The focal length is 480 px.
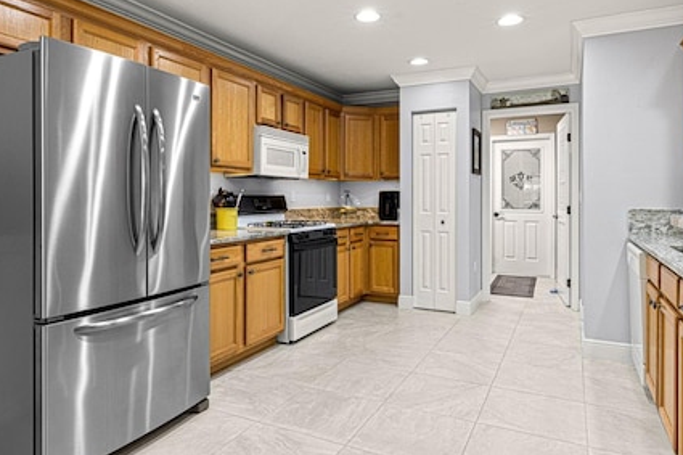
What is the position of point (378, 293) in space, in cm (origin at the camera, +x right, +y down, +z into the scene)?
(42, 73, 547)

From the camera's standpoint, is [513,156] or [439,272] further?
[513,156]

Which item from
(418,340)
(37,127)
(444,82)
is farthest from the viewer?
(444,82)

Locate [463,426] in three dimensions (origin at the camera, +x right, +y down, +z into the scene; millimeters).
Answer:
(640, 1038, 2598)

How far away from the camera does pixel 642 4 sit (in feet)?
10.2

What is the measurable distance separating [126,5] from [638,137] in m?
3.68

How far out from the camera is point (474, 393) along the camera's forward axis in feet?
9.91

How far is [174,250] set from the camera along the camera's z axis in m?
2.47

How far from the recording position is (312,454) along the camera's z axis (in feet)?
7.66

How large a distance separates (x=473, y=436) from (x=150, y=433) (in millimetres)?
1632

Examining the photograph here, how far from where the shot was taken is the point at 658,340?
2.48 m

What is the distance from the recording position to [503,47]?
4074 mm

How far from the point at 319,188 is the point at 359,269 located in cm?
110

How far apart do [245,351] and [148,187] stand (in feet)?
5.66

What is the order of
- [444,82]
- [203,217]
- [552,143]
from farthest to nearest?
[552,143] → [444,82] → [203,217]

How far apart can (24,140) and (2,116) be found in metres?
0.20

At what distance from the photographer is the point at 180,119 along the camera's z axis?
2469 millimetres

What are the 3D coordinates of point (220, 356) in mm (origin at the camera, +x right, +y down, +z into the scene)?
(-817, 859, 3293)

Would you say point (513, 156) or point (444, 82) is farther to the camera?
point (513, 156)

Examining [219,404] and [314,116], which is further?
[314,116]

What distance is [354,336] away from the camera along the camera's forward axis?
4.22 meters

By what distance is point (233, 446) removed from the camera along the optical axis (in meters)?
2.41

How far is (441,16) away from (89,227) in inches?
106
